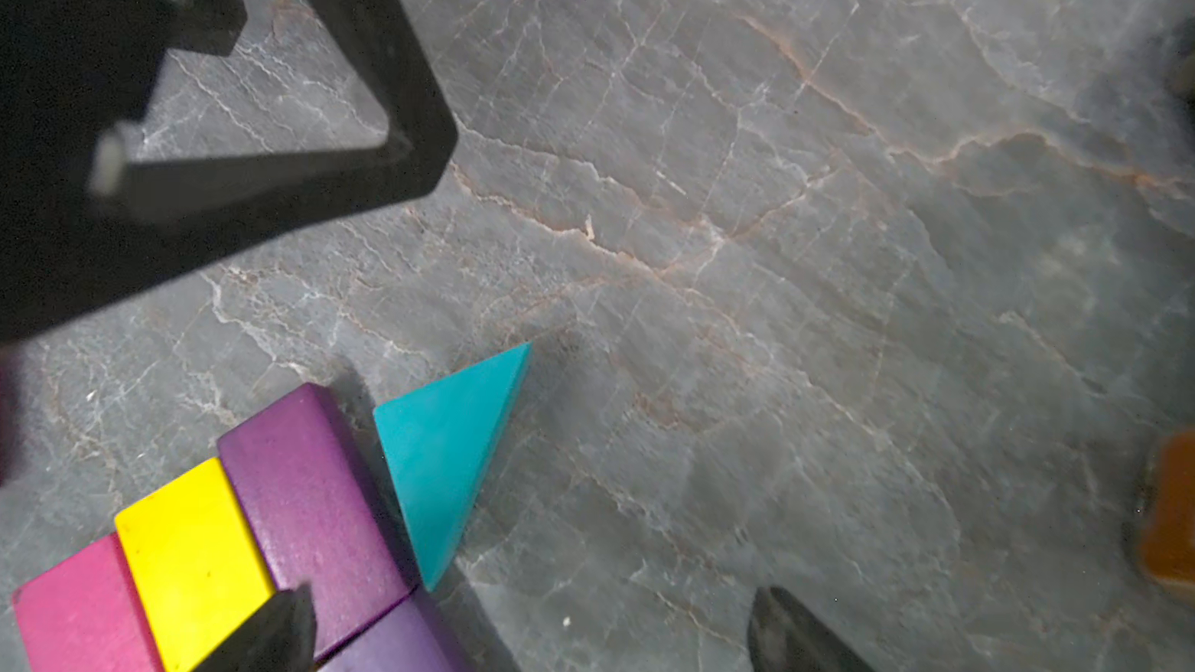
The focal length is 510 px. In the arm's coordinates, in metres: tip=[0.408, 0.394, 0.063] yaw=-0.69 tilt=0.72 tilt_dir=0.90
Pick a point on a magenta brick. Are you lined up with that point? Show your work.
Magenta brick: at (289, 455)
Spot straight below the gripper: (536, 565)
Offset right in the image ≈ -0.066 m
Offset up in the image ≈ 0.027 m
Image right, in the arm's axes = (cos(yaw), sin(yaw)) = (cos(-0.69), sin(-0.69)) = (0.771, -0.637)
Image up, in the arm's axes = (-sin(yaw), cos(yaw)) = (0.637, 0.771)
Move = offset right · image right + offset up · image up = -0.066 · (0.771, -0.637) + 0.027 · (0.637, 0.771) = (-0.034, 0.063) m
Target = tip + move = (0.408, 0.394) + (-0.034, 0.063) = (0.374, 0.457) m
Distance to move = √((-0.034)² + 0.063²) = 0.072 m
Lined up (within 0.02 m)? 0.072 ≥ 0.02, so no
